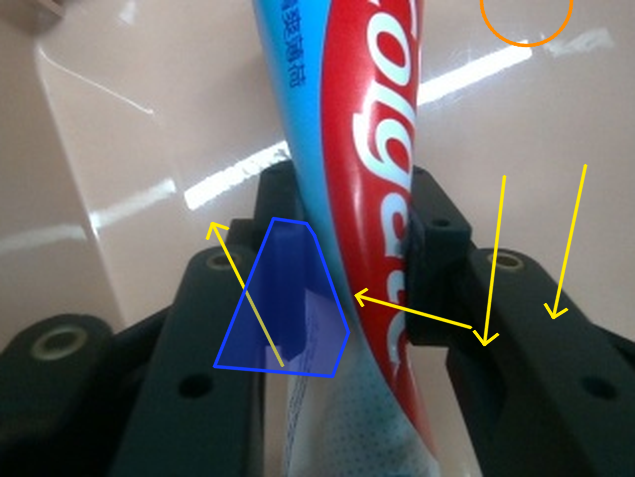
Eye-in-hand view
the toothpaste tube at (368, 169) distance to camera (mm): 83
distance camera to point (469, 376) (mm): 76
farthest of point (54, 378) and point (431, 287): point (431, 287)
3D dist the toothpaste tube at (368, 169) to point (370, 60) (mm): 21
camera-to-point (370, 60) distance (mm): 82
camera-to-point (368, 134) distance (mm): 83
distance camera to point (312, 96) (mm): 83
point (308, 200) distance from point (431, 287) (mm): 30
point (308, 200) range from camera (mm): 88
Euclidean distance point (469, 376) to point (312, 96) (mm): 59
